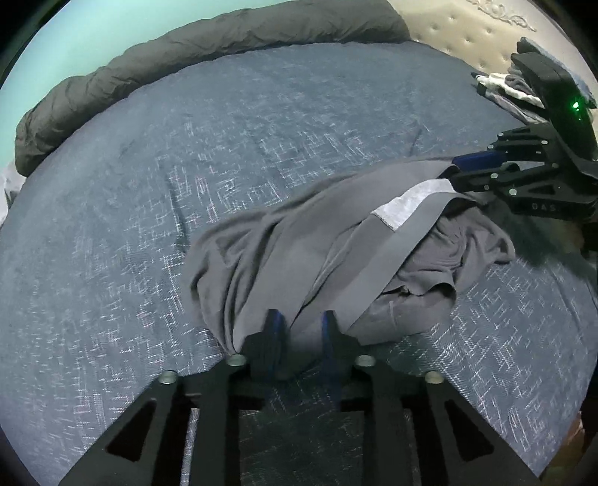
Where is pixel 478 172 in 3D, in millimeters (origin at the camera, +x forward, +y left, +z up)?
(146, -155, 72)

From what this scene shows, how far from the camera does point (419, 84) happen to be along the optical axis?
1.149 feet

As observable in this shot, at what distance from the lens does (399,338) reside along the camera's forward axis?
0.117 meters

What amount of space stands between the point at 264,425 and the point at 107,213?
24.0 cm

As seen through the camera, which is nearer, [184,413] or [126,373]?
[184,413]

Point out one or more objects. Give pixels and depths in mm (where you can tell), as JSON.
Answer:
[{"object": "crumpled grey garment", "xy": [336, 258], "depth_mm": 135}, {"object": "rolled dark grey duvet", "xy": [187, 49]}, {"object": "white label", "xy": [411, 202], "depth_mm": 151}, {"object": "bed", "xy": [112, 224], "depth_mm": 167}]

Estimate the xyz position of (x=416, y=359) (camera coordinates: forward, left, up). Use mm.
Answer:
(111, -67, -60)

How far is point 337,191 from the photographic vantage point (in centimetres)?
15.4

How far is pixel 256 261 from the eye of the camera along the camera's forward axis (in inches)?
5.36

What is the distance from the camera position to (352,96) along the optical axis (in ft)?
0.935

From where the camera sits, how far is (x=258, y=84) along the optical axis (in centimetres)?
33.4

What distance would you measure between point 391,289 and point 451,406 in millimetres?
85

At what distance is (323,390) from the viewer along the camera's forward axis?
0.347 ft

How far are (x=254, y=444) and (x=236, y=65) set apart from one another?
74.1 cm

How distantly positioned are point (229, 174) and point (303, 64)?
0.458 m

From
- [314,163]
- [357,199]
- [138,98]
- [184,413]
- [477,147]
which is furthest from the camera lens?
[138,98]

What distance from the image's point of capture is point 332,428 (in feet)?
0.307

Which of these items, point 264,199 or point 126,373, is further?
point 264,199
